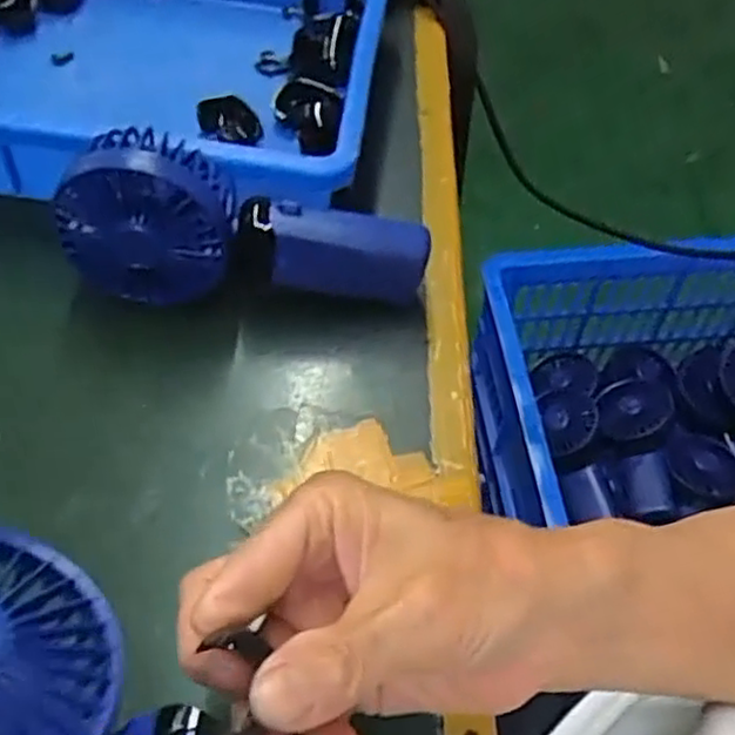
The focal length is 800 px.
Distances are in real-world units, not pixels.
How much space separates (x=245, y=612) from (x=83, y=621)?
46mm

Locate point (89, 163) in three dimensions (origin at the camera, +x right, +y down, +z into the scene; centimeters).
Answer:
(-12.7, -9.2, 36.1)

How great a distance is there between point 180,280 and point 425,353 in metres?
0.131

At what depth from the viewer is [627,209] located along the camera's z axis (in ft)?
5.518

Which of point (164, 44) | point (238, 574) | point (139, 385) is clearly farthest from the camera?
point (164, 44)

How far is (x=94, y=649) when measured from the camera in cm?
20.8

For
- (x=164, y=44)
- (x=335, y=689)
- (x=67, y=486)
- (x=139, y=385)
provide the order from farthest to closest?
(x=164, y=44) > (x=139, y=385) > (x=67, y=486) > (x=335, y=689)

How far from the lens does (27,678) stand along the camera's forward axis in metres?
0.191

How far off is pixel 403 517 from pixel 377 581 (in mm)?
23

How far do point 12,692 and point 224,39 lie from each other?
1.640 ft

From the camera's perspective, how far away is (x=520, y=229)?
4.985ft

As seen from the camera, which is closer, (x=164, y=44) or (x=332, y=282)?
(x=332, y=282)

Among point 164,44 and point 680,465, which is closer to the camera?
point 164,44

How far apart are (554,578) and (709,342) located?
0.849m

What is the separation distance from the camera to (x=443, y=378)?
15.89 inches

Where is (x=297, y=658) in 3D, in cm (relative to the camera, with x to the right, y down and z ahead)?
(-1.9, 7.9, 21.2)

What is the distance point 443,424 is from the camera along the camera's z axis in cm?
38.5

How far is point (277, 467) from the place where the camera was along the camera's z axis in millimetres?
370

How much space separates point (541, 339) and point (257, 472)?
692 mm

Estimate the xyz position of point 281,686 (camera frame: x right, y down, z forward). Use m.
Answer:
(-0.023, 0.085, 0.205)

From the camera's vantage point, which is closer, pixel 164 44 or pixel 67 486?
pixel 67 486

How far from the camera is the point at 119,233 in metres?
0.383

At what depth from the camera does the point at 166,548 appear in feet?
1.102
